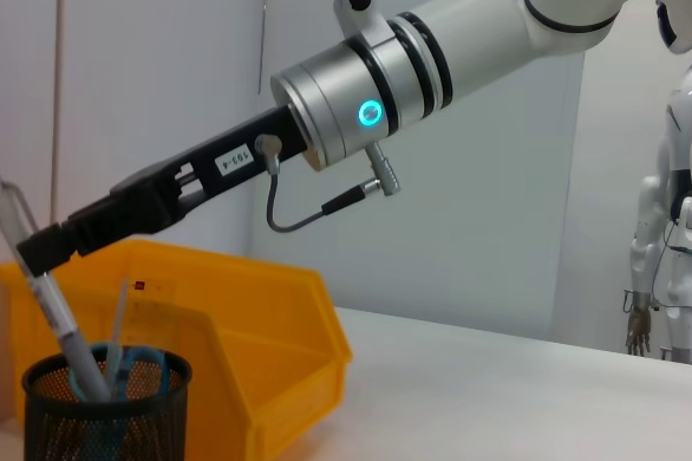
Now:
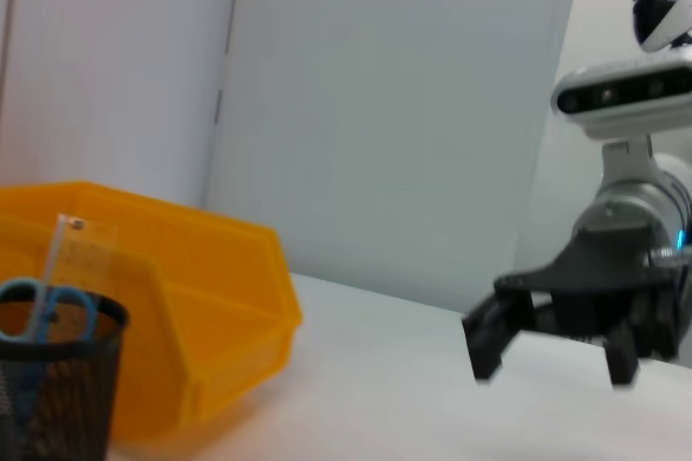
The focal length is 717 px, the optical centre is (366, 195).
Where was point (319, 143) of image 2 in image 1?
[354, 180]
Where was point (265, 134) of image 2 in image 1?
[301, 176]
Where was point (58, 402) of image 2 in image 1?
[136, 455]
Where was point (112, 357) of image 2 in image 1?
[181, 409]
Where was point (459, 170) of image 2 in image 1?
[493, 195]
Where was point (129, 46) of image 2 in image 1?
[169, 109]
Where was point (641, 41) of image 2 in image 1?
[667, 44]
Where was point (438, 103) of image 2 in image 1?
[466, 131]
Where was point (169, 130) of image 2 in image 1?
hidden
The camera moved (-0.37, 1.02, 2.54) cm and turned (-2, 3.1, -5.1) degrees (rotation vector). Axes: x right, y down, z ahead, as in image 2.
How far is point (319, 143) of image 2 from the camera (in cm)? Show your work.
Same point in image 1: (354, 180)
Lens distortion: small
Corrected for the turn = (354, 180) rotated by (2, -3.1, 5.1) degrees = (318, 152)
Parallax in y = 152 - 143 = 9 px, too small to triangulate
Depth by eye ≈ 88.1 cm
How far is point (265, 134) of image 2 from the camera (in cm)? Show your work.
Same point in image 1: (301, 176)
Lens distortion: small
Corrected for the turn = (301, 176) rotated by (2, -3.1, 5.1) degrees = (265, 143)
Parallax in y = 143 - 134 = 9 px, too small to triangulate
Depth by eye ≈ 89.6 cm
